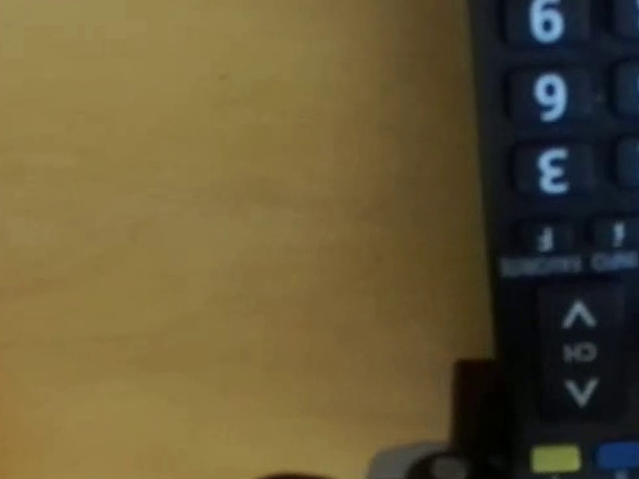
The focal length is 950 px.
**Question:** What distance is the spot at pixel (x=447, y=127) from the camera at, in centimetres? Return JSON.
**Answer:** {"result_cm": 16.0}

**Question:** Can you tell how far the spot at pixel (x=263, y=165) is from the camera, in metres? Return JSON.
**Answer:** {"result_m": 0.166}

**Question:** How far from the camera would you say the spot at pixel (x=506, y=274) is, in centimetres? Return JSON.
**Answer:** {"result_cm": 13.8}

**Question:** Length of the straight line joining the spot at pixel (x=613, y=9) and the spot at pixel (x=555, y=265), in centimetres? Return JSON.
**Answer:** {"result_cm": 3.7}

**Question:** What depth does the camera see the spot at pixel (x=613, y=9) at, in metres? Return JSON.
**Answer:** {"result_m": 0.126}

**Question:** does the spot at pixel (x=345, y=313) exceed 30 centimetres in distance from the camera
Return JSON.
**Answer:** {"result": false}

